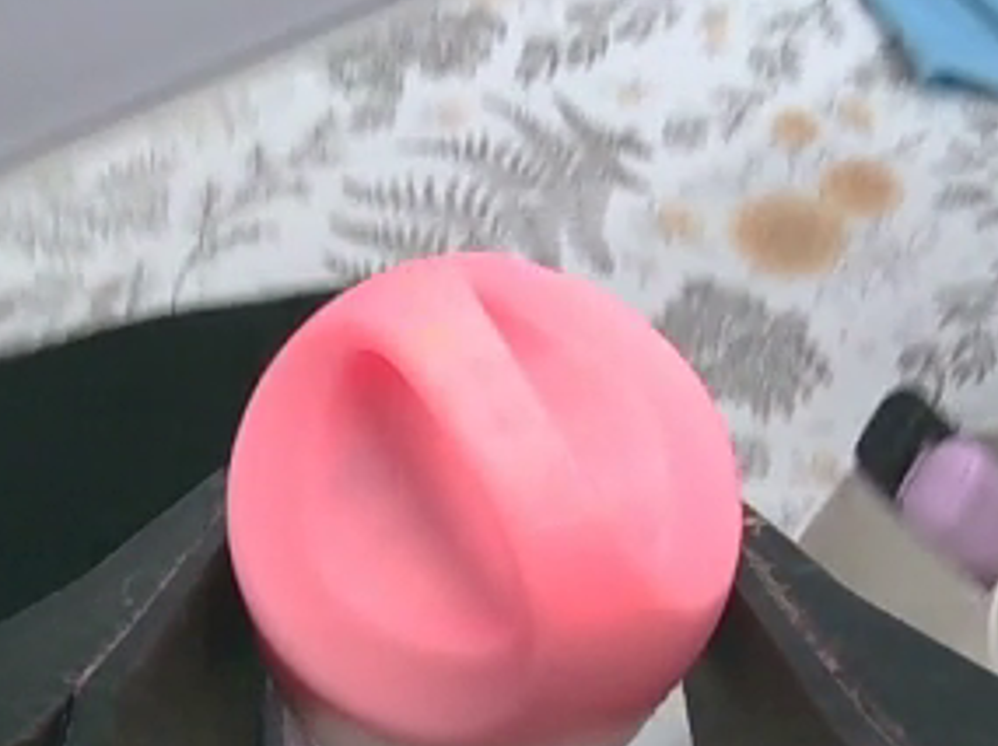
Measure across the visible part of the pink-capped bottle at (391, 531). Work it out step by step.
Actual size: about 4.0 cm
Edge pixels: (240, 432), (656, 704)
Apparent size = sqrt((656 - 240)^2 + (704 - 432)^2) = 497 px
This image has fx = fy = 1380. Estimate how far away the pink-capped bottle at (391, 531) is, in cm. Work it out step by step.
Depth = focal length * actual size / apparent size = 1380 * 4.0 / 497 = 11.1 cm
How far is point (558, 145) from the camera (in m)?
0.532
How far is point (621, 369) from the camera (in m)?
0.114
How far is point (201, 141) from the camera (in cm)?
52.7
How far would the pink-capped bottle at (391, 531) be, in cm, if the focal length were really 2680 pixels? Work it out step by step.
Depth = focal length * actual size / apparent size = 2680 * 4.0 / 497 = 21.6 cm
